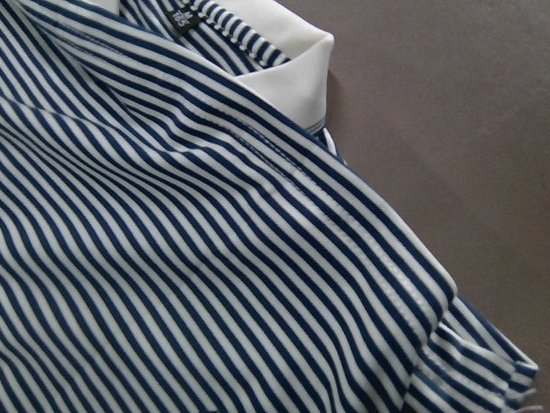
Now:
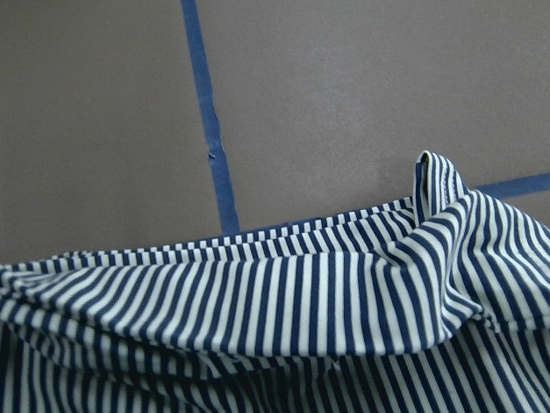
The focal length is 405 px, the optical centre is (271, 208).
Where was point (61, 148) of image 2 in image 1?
out of view
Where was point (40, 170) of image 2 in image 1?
out of view
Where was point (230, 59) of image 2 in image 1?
out of view
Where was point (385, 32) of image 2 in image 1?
out of view
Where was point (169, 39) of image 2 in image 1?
out of view
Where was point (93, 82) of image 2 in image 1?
out of view
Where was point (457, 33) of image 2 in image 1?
out of view
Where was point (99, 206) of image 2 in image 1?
out of view
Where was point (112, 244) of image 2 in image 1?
out of view
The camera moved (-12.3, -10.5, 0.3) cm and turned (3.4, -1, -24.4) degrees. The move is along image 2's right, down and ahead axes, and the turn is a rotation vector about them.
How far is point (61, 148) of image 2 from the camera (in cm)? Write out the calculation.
Match in image 1: out of view, so can't triangulate
Depth by eye ≈ 23.9 cm
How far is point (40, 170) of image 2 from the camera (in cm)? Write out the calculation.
Match in image 1: out of view, so can't triangulate
Depth by eye ≈ 23.4 cm
